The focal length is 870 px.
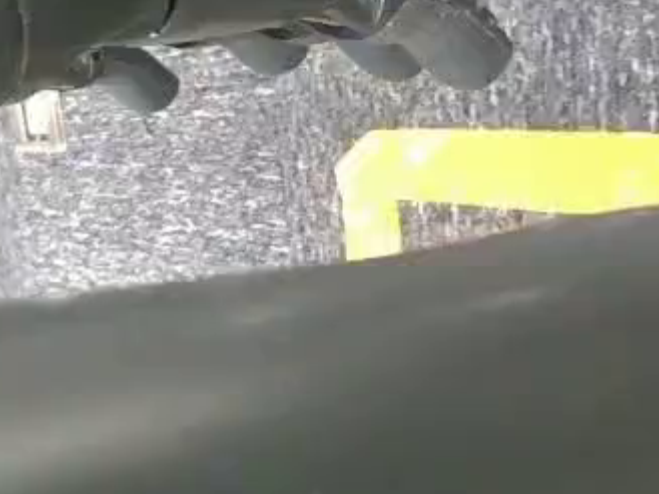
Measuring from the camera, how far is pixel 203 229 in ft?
2.552

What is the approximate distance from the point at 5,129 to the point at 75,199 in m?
0.144

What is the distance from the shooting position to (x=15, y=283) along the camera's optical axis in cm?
97.2

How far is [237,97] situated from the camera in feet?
2.398

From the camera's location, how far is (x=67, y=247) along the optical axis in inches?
35.50

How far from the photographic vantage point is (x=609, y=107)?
0.551 metres

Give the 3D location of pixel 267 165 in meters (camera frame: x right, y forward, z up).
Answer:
(-0.053, 0.722, 0.069)

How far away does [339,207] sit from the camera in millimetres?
685

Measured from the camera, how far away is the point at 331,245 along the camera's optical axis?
69.5 cm

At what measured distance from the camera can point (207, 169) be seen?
0.765 metres

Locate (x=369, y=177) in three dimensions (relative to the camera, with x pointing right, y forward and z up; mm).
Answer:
(28, 664, 53)

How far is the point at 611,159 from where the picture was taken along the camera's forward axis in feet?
1.822

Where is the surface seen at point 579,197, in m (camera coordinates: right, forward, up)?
(0.156, 0.572, 0.032)
